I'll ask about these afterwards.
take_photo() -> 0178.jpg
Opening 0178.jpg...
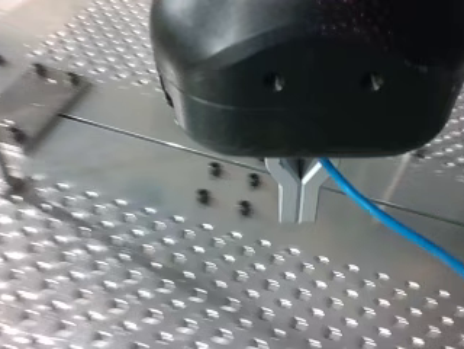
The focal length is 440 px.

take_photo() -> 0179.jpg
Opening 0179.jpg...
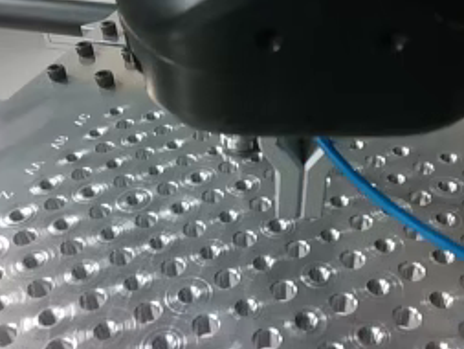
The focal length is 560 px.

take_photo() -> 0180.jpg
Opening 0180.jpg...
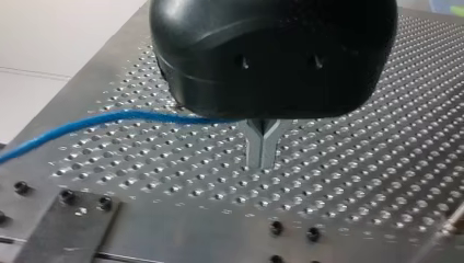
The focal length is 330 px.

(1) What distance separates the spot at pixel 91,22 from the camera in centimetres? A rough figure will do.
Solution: ~141 cm
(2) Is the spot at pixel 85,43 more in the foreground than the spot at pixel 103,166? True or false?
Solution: false
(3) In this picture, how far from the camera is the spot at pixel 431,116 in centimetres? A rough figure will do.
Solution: ~43 cm
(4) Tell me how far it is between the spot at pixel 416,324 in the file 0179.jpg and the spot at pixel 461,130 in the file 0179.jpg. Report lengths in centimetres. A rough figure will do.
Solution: ~11 cm
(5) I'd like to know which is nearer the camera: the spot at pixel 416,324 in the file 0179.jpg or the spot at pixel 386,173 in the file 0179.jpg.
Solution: the spot at pixel 416,324 in the file 0179.jpg
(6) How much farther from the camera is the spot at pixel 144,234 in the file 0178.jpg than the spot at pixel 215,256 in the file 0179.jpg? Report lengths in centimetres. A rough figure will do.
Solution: 9 cm
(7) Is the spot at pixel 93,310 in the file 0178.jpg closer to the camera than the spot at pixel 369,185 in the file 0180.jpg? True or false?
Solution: true
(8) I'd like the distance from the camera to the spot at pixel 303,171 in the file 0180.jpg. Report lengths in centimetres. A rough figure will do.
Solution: ~33 cm
